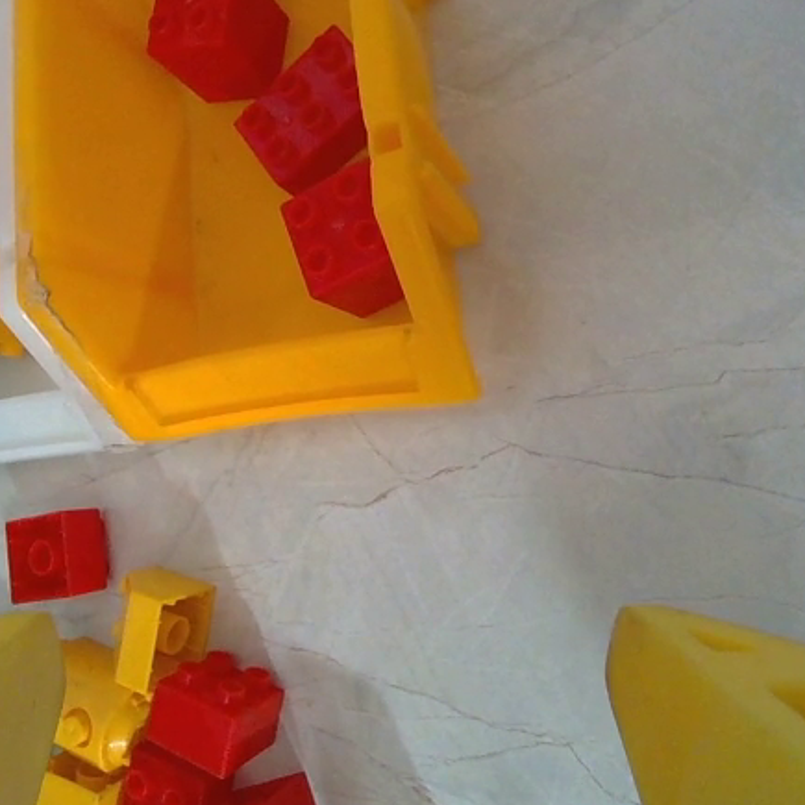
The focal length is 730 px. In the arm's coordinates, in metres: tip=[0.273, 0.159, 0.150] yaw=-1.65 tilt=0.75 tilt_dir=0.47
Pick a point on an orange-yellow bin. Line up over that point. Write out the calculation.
Orange-yellow bin: pixel (158, 276)
Where the gripper would land: (534, 556)
Error right in the image ≈ -0.118 m
Error up in the image ≈ 0.094 m
Image right, in the arm's axes = (cos(yaw), sin(yaw)) = (cos(-1.65), sin(-1.65)) = (-0.079, -0.997)
Image up, in the arm's axes = (-sin(yaw), cos(yaw)) = (0.997, -0.079)
Move = error right × image right + error up × image up = -0.118 × (-0.079, -0.997) + 0.094 × (0.997, -0.079) = (0.103, 0.110) m
New position = tip + move = (0.273, 0.159) + (0.103, 0.110) = (0.376, 0.269) m
Distance to move = √(0.103² + 0.110²) = 0.151 m
Lined up before moving (within 0.02 m)? 0.151 ≥ 0.02, so no
